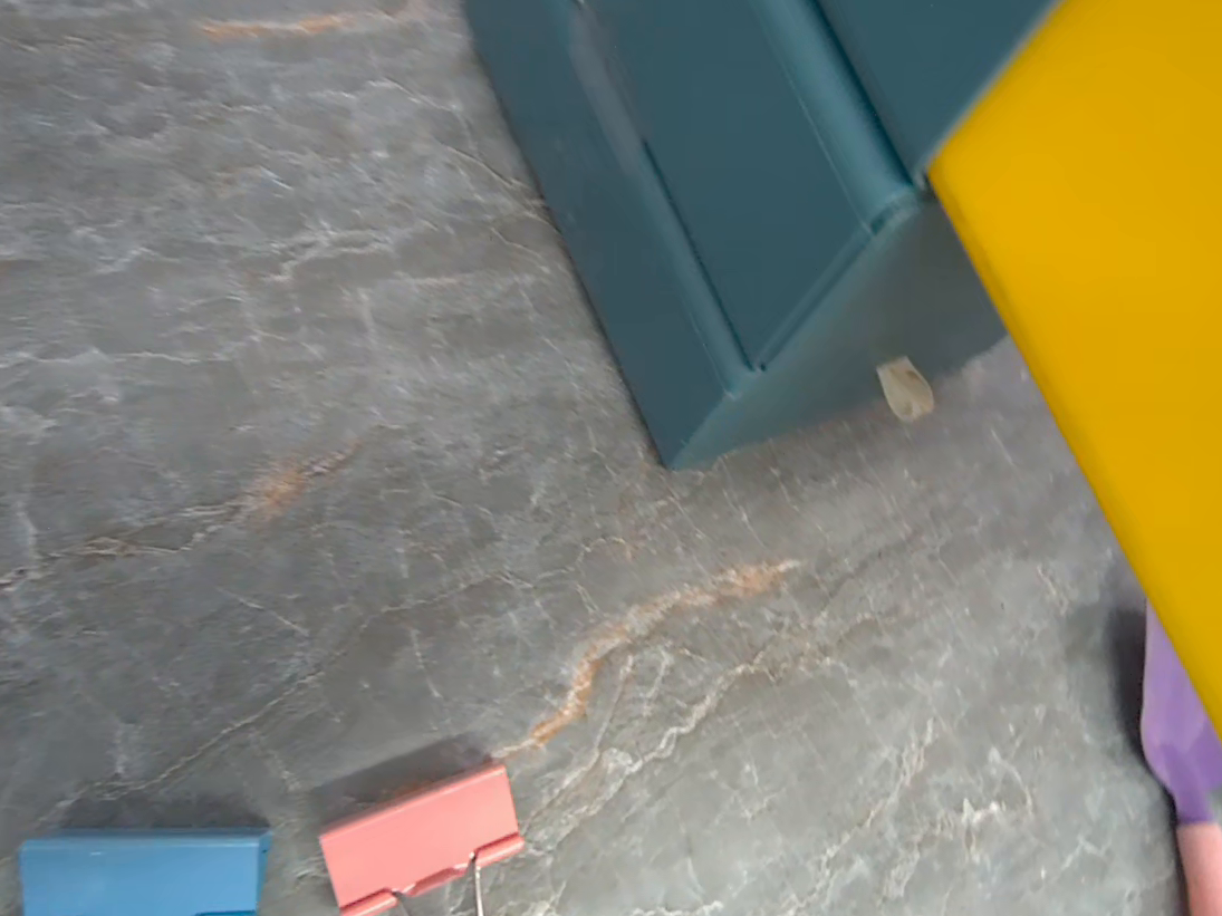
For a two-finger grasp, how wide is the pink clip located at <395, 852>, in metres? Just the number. 0.026
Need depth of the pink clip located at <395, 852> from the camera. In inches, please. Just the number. 8.3
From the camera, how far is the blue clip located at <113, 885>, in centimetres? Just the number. 18.8
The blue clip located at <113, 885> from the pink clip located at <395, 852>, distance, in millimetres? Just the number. 66
